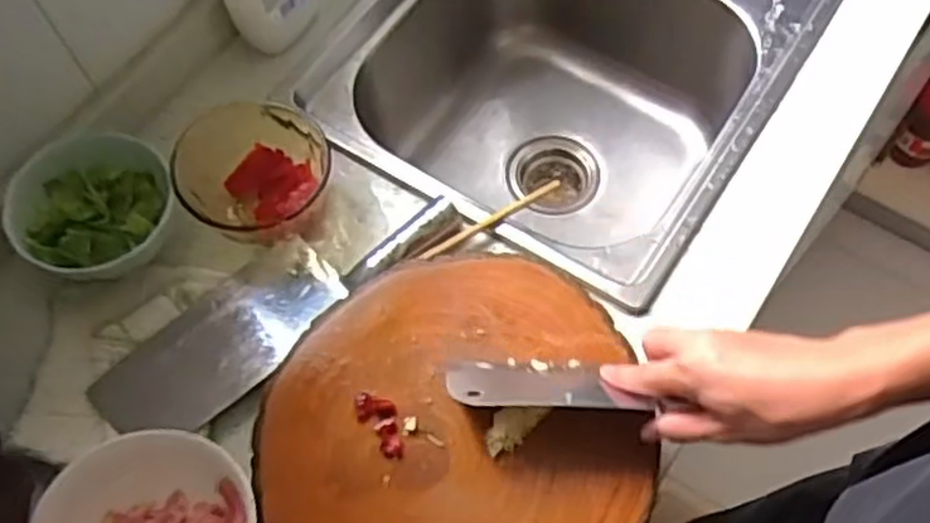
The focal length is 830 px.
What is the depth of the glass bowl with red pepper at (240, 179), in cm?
72.1
